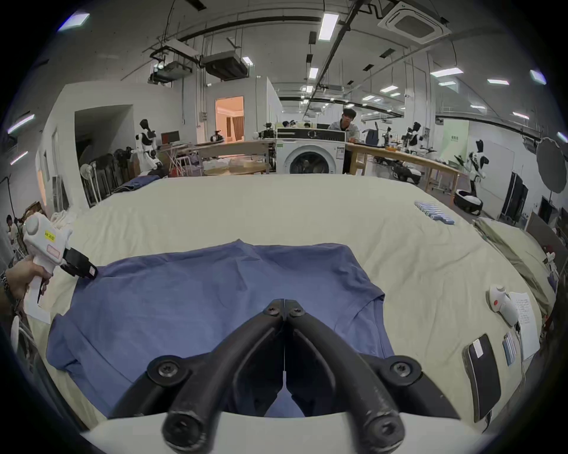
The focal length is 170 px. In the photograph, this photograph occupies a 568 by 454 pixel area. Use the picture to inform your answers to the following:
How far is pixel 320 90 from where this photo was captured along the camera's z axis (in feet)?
20.462

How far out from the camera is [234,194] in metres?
0.631

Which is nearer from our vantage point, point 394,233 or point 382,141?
point 394,233

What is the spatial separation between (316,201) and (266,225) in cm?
22.1

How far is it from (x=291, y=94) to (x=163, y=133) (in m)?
6.153

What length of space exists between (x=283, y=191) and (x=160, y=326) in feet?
1.905

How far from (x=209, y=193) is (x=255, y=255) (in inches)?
17.92

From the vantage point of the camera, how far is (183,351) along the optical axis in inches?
6.18

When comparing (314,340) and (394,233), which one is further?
(394,233)

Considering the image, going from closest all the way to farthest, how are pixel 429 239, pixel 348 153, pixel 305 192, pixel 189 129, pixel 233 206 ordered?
pixel 429 239 → pixel 233 206 → pixel 305 192 → pixel 348 153 → pixel 189 129

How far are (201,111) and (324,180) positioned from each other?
637.5 centimetres

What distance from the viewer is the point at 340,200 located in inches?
22.32

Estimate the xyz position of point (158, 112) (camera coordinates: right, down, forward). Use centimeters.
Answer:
(-390.2, -357.5, 344.4)

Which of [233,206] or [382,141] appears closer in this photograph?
[233,206]

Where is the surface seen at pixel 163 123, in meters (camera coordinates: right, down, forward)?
(-3.855, -3.331, 3.781)

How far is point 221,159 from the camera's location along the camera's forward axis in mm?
1849

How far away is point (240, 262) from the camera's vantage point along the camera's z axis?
30.8 centimetres

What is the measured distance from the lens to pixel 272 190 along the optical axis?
0.662 m

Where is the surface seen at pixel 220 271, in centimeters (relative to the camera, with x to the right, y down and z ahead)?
(-11.6, 8.1, 28.8)

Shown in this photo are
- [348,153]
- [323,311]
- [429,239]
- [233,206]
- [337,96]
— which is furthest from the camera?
[337,96]

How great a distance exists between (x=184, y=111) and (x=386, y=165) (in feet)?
24.213

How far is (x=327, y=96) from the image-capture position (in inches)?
251.77

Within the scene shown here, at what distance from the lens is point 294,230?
1.331 feet
